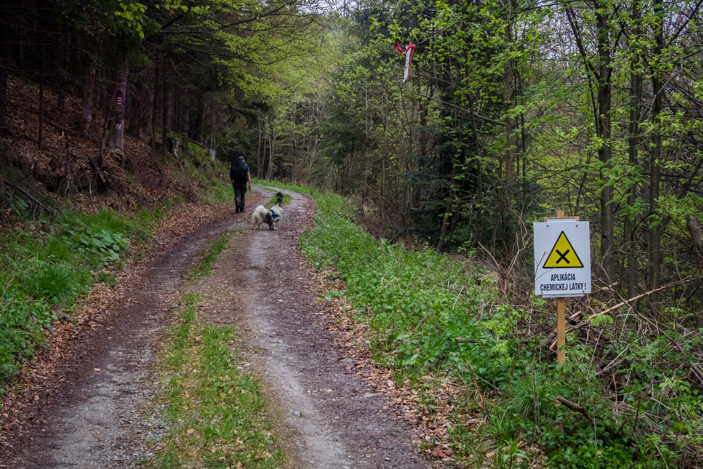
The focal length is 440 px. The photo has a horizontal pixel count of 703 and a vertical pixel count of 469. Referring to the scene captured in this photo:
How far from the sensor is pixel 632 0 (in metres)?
7.48

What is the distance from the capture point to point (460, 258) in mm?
10062

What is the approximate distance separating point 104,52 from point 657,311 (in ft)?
40.0

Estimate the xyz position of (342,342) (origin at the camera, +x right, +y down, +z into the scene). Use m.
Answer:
(-0.15, 1.69, 6.97)

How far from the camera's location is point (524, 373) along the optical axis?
448 centimetres

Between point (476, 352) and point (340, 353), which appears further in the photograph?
point (340, 353)

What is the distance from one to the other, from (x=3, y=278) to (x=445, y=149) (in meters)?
11.5

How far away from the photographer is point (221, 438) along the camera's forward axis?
428 cm

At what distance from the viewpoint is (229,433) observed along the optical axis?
14.3ft

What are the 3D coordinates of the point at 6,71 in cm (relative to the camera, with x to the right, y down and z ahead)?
(-812, -385, 1046)

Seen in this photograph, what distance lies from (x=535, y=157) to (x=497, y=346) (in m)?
9.09

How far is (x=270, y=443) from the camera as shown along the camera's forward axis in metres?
4.25

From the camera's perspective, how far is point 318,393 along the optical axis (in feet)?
17.8

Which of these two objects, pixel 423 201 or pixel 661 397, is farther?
pixel 423 201

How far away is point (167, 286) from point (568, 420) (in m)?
7.89

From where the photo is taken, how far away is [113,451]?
13.5 ft

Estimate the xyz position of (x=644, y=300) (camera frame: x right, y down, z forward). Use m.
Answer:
(3.74, 0.84, 5.66)

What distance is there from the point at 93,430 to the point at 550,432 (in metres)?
4.34

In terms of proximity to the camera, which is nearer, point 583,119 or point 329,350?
point 329,350

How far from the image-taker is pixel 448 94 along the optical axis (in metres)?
13.1

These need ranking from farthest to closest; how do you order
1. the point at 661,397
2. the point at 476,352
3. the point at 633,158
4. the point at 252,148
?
1. the point at 252,148
2. the point at 633,158
3. the point at 476,352
4. the point at 661,397

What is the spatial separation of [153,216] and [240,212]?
192 inches

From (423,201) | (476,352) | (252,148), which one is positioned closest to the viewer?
(476,352)
